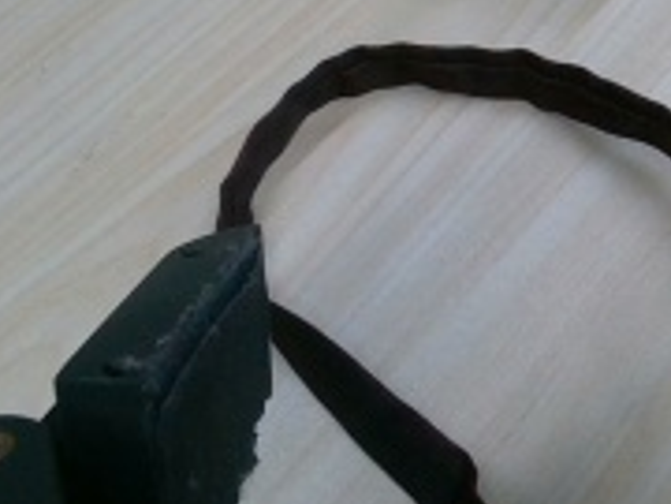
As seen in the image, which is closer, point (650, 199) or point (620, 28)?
point (650, 199)

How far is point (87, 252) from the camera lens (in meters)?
0.20

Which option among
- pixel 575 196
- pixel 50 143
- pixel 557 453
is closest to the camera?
pixel 557 453

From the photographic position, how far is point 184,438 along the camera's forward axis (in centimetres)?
7.7

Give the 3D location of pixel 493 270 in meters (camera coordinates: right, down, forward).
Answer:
(0.034, 0.004, 0.170)

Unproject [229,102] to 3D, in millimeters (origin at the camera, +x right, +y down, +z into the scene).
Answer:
(-26, -37, 206)

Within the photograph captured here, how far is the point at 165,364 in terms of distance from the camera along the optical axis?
0.07 meters

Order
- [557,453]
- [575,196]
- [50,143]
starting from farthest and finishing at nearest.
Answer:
[50,143] → [575,196] → [557,453]

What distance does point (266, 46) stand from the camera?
21.1 cm

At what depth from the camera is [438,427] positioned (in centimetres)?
15.9

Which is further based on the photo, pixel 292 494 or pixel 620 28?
pixel 620 28

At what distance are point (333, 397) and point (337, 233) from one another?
37mm

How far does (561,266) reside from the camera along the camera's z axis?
0.547 ft

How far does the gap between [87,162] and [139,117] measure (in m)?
0.02

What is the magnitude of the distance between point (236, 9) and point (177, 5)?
1.7 cm

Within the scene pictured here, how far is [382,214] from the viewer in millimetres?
182

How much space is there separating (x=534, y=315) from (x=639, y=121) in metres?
0.05

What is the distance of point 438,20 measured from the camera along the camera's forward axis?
0.20 m

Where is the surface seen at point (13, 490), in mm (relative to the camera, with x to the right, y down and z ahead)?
(-25, 19, 67)

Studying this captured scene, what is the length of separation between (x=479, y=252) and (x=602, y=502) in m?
0.06

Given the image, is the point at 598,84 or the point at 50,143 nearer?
the point at 598,84

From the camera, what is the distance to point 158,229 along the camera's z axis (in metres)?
0.20
